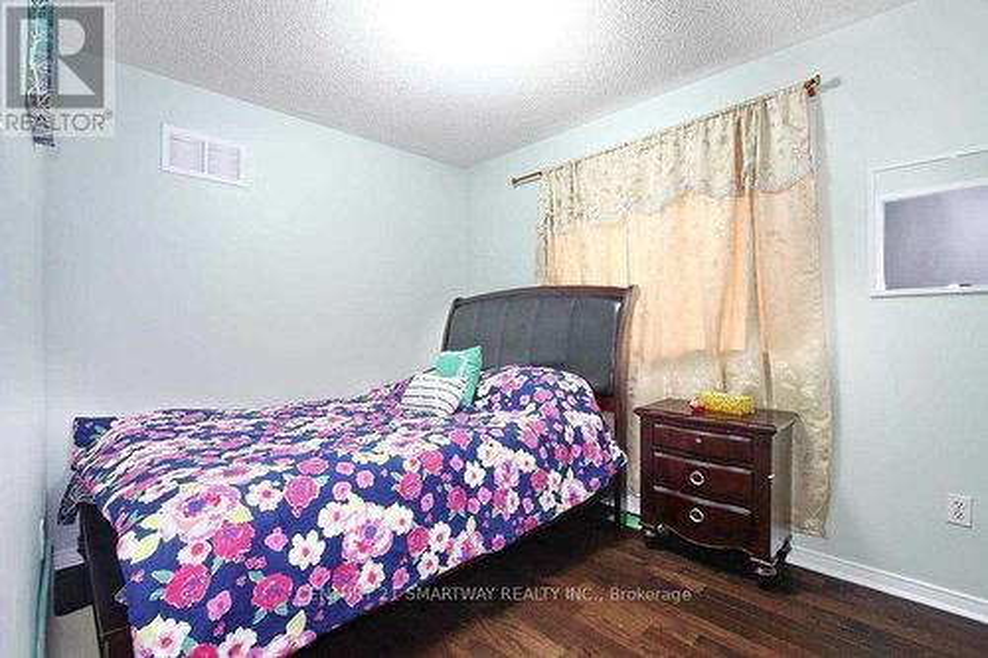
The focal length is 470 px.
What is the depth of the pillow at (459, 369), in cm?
264.8
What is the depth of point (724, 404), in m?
2.215
